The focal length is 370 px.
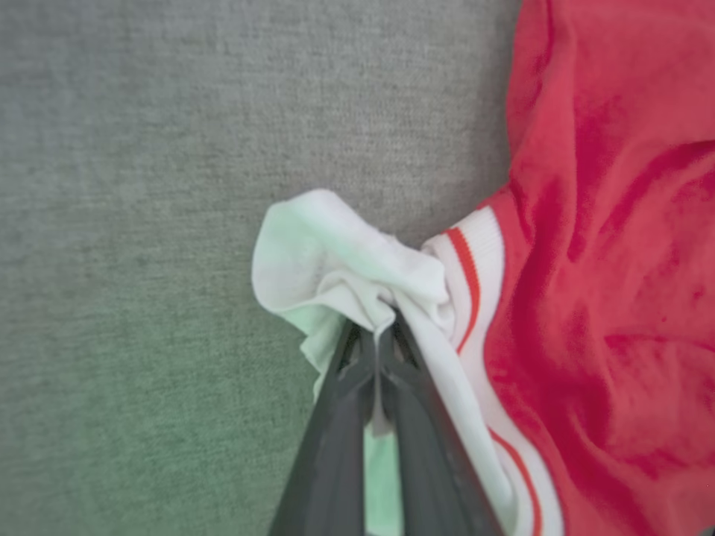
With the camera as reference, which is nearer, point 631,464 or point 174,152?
point 174,152

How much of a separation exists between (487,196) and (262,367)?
7.9 centimetres

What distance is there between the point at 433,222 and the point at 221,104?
0.204ft

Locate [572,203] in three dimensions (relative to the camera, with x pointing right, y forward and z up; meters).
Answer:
(0.059, 0.097, 0.018)

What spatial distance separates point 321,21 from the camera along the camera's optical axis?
0.302 ft

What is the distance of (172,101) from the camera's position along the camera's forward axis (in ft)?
0.284

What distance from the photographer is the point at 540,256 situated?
0.100 meters

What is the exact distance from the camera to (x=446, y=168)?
0.102m

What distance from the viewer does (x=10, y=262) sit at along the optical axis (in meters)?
0.084

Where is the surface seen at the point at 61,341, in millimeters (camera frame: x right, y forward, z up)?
(-69, 88, -17)

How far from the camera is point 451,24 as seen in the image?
0.099m

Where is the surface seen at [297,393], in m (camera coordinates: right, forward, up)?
(-0.016, 0.102, -0.034)

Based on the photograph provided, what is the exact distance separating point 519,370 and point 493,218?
0.152 feet

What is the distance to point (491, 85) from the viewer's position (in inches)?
4.05

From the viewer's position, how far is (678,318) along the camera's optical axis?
0.124 m

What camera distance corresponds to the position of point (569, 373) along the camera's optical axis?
0.340ft

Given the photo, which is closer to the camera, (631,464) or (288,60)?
(288,60)

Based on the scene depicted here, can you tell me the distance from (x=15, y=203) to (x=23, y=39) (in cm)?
3.6

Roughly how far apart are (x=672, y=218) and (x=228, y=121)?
0.474ft
